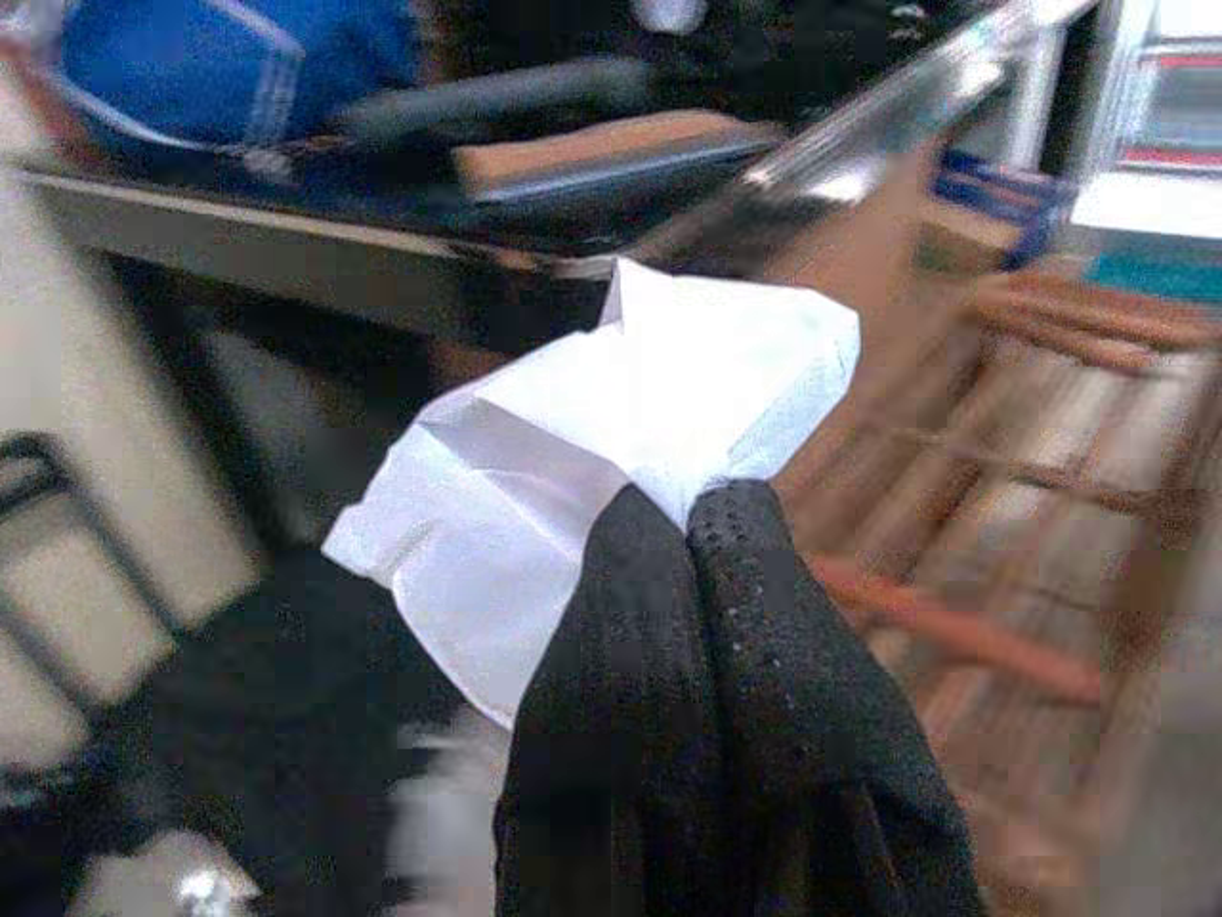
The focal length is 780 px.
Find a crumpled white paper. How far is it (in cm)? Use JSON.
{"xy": [611, 449], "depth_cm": 9.1}
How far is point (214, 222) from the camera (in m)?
0.55
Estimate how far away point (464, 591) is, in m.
0.12
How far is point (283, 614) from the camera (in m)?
0.82
